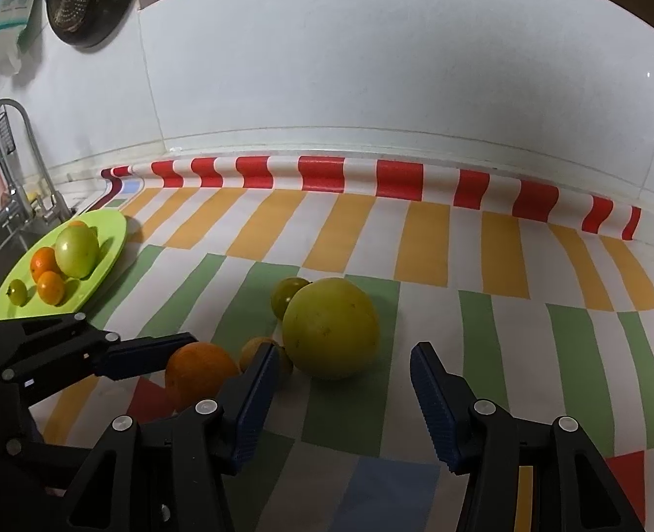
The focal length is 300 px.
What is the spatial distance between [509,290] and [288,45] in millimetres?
280

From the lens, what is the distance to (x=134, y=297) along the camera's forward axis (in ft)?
0.677

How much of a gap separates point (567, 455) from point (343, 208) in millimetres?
250

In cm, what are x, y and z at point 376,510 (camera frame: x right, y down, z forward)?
(2.0, 10.6, 9.8)

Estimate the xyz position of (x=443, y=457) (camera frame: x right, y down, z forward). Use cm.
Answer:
(3.2, 5.5, 6.9)

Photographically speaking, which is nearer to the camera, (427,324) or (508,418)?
(508,418)

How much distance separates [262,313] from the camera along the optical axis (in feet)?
0.619

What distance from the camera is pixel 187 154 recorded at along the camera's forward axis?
0.322 meters

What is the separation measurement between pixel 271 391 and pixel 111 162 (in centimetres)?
47.3

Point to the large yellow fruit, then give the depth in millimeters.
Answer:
(333, 335), 124 millimeters

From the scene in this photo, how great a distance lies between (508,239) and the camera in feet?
0.735

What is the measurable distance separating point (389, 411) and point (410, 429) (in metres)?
0.014

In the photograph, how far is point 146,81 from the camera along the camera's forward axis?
27.5cm

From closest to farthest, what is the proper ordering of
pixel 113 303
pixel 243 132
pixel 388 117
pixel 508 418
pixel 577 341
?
pixel 508 418
pixel 577 341
pixel 113 303
pixel 388 117
pixel 243 132

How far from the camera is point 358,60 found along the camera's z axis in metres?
0.221

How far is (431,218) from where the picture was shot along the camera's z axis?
0.251 m

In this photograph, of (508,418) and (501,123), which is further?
(501,123)

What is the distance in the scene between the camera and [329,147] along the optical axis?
0.917 ft
